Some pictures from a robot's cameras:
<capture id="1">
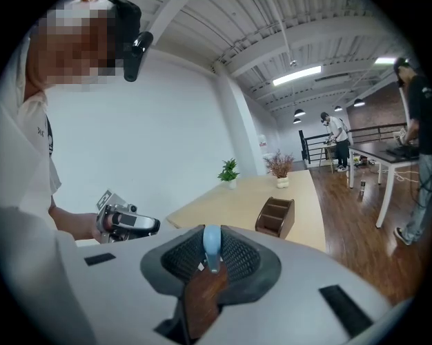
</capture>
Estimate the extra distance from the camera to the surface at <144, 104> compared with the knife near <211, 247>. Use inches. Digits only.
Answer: 27.9
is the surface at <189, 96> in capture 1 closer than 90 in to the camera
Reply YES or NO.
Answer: YES
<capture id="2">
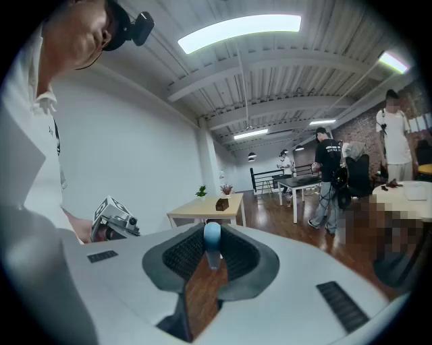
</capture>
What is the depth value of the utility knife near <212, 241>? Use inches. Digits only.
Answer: 3.7
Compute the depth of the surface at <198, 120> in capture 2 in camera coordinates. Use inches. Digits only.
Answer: 90.8
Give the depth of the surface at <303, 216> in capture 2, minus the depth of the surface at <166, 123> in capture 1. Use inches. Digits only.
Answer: 22.0
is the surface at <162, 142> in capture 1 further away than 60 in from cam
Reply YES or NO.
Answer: NO
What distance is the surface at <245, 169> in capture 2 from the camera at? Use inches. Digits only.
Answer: 186.9
